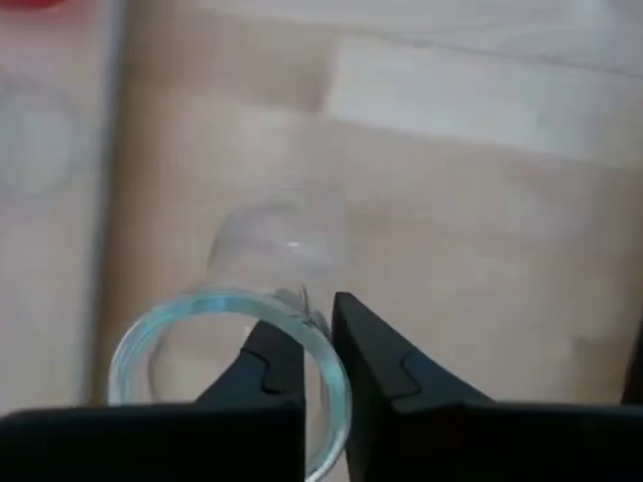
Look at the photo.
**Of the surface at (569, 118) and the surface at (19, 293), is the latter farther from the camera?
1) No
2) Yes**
1) No

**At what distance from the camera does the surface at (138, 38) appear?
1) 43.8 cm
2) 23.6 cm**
2) 23.6 cm

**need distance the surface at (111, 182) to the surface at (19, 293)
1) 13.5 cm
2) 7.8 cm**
2) 7.8 cm

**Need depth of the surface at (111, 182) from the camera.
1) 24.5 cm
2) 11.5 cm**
1) 24.5 cm

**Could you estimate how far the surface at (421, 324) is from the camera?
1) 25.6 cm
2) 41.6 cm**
1) 25.6 cm

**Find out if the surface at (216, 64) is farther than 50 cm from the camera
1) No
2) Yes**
1) No

